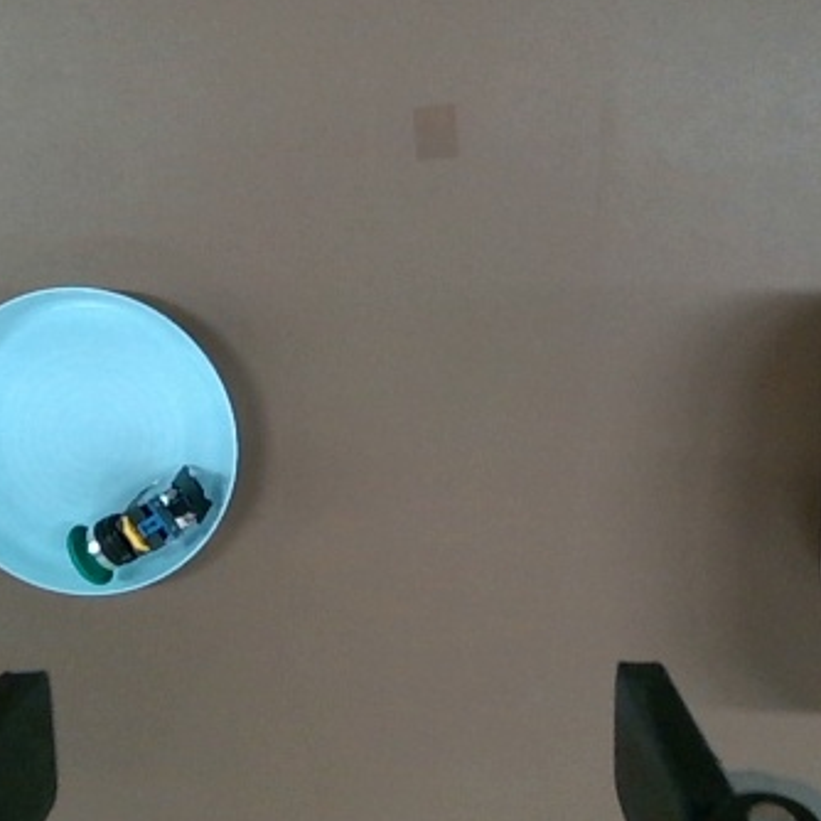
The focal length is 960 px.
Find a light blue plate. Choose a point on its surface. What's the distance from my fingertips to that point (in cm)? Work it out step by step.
Where the fingertips would meet: at (341, 685), depth ≈ 16.4 cm
Light blue plate: at (50, 414), depth ≈ 57.1 cm
Forward = object depth - fingertip depth = 57.1 - 16.4 = 40.7 cm
Right of the fingertips ≈ -20.0 cm
Down from the fingertips ≈ -0.9 cm
Total distance = √(forward² + right² + down²) = √(40.7² + (-20.0)² + (-0.9)²) = 45.4 cm
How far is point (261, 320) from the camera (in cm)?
55.9
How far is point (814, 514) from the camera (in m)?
0.557
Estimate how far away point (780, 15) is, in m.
0.521
